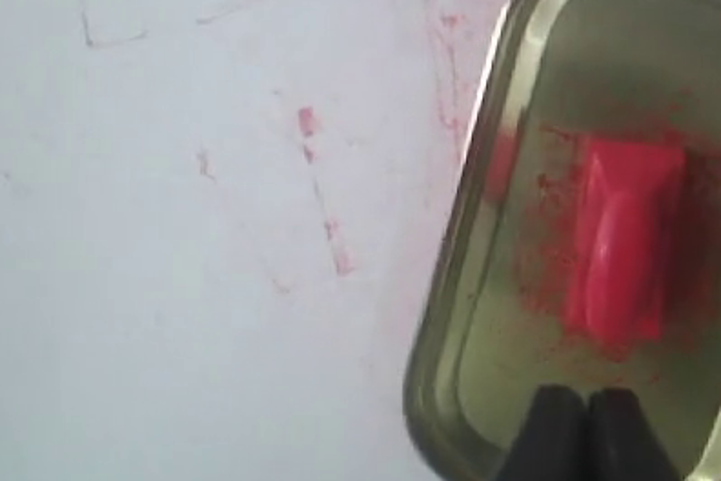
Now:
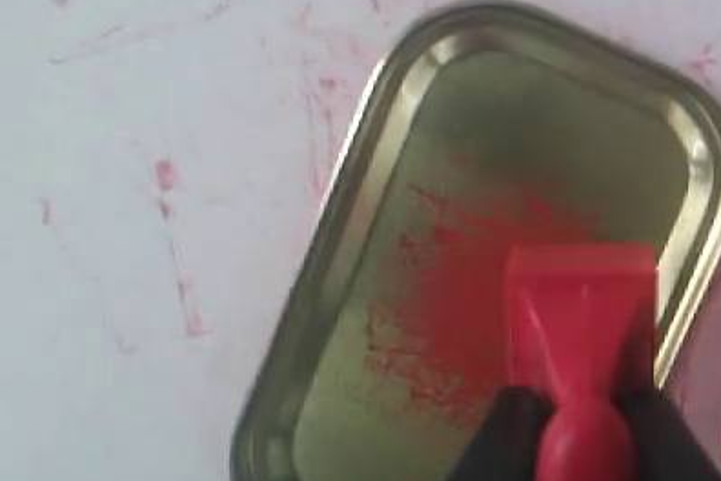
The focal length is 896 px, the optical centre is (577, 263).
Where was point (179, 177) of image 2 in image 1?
[320, 123]
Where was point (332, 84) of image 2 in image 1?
[453, 21]
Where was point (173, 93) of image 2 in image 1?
[309, 44]
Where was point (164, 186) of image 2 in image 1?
[307, 132]
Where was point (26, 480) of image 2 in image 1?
[204, 414]
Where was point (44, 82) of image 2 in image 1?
[194, 44]
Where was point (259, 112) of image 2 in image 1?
[387, 54]
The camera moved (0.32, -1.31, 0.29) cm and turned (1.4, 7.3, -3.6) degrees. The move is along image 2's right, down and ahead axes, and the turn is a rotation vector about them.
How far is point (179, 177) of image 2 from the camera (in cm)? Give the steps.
Same point in image 1: (320, 123)
Lens distortion: small
Without the rotation = (320, 123) rotated by (-1.4, -7.3, 3.6) degrees = (202, 119)
Shift in y = 119 - 177 = -58 px
Pixels from centre = 119 - 263 = -144 px
Depth = (focal length * move down - pixels from centre * move ahead) / shift = (896 * (-1.31) - (-144) * 0.29) / (-58) = (-1173.76 - (-41.76)) / (-58) = -1132 / (-58) = 19.5 cm
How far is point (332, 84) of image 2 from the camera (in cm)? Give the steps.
Same point in image 1: (453, 21)
Lens distortion: small
Without the rotation = (453, 21) rotated by (-1.4, -7.3, 3.6) degrees = (350, 28)
Shift in y = 28 - 84 = -56 px
Pixels from centre = 28 - 263 = -235 px
Depth = (focal length * move down - pixels from centre * move ahead) / shift = (896 * (-1.31) - (-235) * 0.29) / (-56) = (-1173.76 - (-68.15)) / (-56) = -1105.61 / (-56) = 19.7 cm
